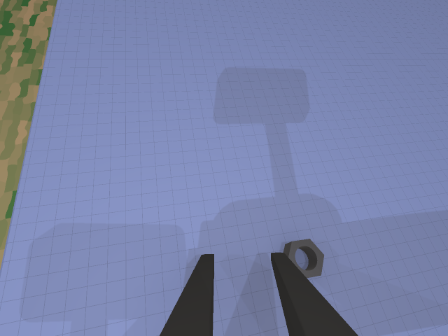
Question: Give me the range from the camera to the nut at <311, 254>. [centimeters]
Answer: Looks like 13.2 cm.

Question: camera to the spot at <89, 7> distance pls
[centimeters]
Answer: 20.9 cm.

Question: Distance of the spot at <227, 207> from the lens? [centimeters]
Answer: Maybe 14.3 cm.

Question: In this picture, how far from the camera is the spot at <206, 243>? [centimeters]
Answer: Close to 13.1 cm.

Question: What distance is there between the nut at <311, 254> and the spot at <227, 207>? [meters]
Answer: approx 0.055 m

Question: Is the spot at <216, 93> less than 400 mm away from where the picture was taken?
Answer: Yep.

